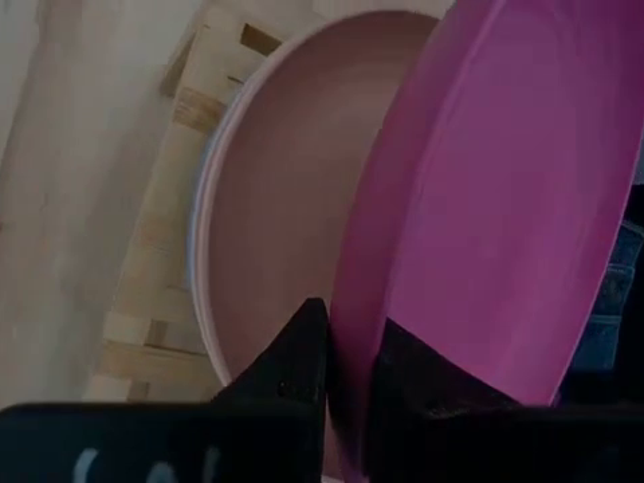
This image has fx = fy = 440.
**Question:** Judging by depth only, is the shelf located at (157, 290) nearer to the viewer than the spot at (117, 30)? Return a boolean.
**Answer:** True

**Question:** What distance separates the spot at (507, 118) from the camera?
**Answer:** 14.3cm.

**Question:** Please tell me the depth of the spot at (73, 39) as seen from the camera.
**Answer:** 29.5cm.

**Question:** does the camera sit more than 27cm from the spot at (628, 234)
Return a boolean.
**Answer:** True

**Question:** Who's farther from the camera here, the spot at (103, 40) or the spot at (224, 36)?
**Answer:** The spot at (103, 40).

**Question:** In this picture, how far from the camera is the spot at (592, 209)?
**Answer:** 19.8cm.

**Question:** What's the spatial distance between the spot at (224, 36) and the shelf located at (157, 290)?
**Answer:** 11.2cm.

